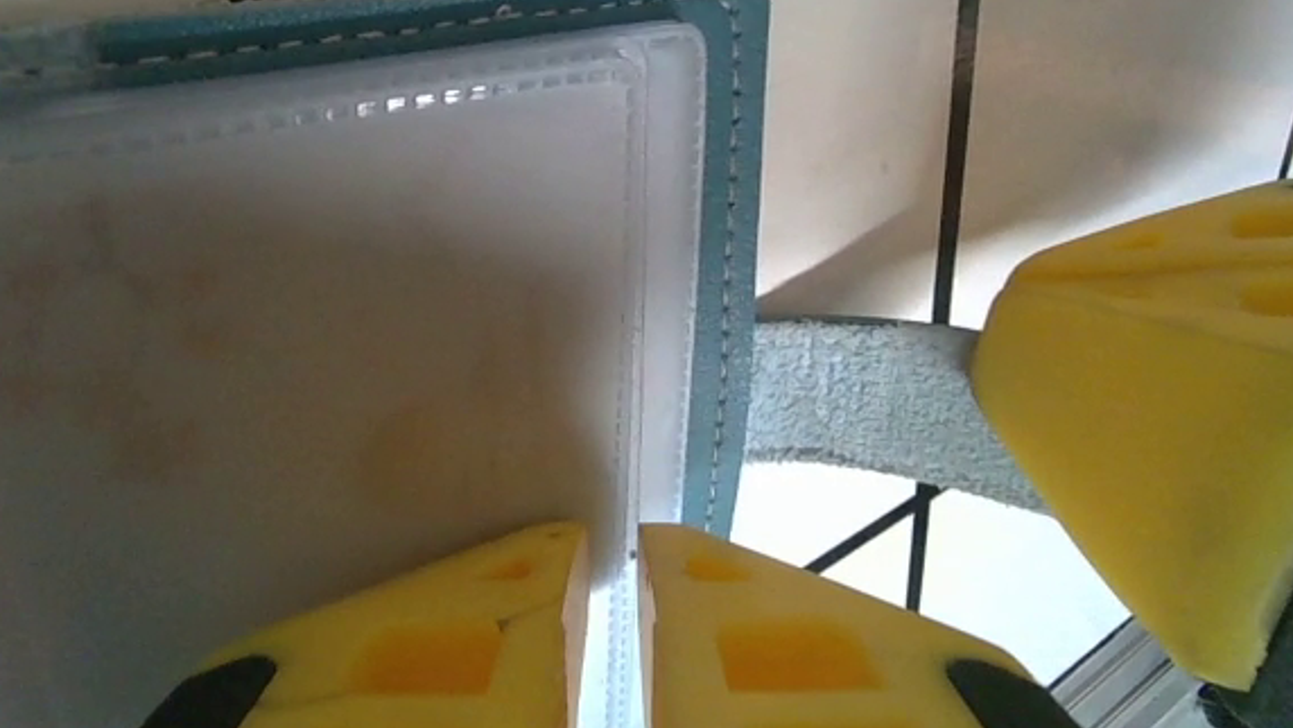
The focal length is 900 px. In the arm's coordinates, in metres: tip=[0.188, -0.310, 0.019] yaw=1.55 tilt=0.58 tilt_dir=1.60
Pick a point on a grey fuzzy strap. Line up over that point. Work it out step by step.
Grey fuzzy strap: pixel (871, 396)
Spot straight below the gripper: (587, 540)
Offset right in the picture ≈ 0.041 m
Offset up in the picture ≈ 0.005 m
Picture right, in the arm's axes = (cos(yaw), sin(yaw)) = (cos(1.55), sin(1.55)) = (0.021, 1.000)
Picture up, in the arm's axes = (-sin(yaw), cos(yaw)) = (-1.000, 0.021)
Move = offset right × picture right + offset up × picture up = 0.041 × (0.021, 1.000) + 0.005 × (-1.000, 0.021) = (-0.004, 0.041) m
New position = tip + move = (0.188, -0.310) + (-0.004, 0.041) = (0.184, -0.269) m
Length of the move = √((-0.004)² + 0.041²) = 0.041 m
Lined up already (within 0.02 m)? 0.041 ≥ 0.02, so no
